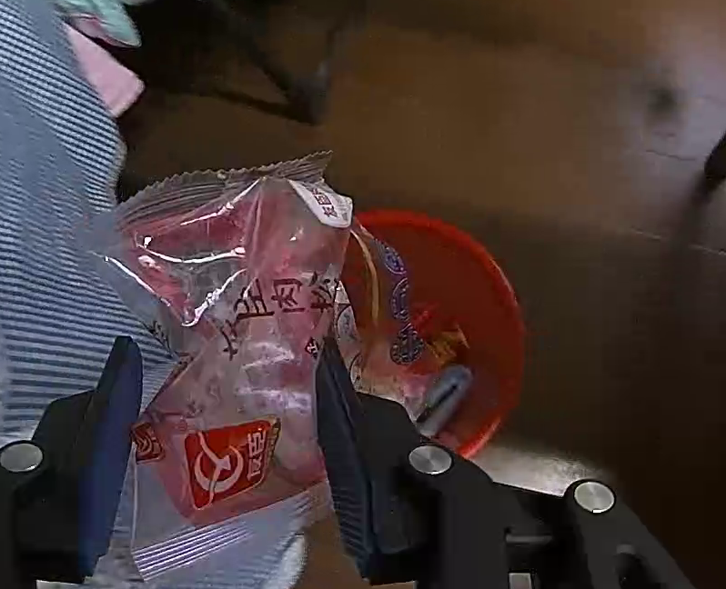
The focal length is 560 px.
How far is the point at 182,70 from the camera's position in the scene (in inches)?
28.58

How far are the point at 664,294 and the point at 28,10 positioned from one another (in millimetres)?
697

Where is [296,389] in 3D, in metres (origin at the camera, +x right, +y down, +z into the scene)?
(-0.014, 0.021, 0.122)

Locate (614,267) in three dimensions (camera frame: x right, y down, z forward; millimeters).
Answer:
(276, -20, 567)

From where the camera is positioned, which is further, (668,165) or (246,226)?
(668,165)

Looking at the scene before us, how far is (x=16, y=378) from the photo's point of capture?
0.25 metres

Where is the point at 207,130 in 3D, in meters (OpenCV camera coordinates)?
(-0.200, -0.215, 0.691)

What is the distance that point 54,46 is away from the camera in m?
0.42

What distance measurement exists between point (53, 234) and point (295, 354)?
0.32 metres

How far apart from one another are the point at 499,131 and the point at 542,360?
265mm

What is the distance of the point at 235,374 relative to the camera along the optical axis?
115 mm

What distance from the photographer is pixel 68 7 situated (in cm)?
43.8

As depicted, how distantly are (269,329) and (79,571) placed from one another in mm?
65

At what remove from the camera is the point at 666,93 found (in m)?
0.61

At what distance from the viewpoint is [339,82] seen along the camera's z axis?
0.68 metres

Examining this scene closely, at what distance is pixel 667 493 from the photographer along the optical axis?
497 mm

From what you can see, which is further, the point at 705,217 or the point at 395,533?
the point at 705,217

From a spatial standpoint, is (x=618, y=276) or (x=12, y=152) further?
(x=618, y=276)

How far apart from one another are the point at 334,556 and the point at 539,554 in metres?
0.51

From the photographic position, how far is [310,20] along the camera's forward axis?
71.5 cm

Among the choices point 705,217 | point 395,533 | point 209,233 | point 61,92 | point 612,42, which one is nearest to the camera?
point 395,533

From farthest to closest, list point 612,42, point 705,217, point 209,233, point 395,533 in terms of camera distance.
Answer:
point 612,42 > point 705,217 > point 209,233 > point 395,533

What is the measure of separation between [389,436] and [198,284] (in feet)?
0.16
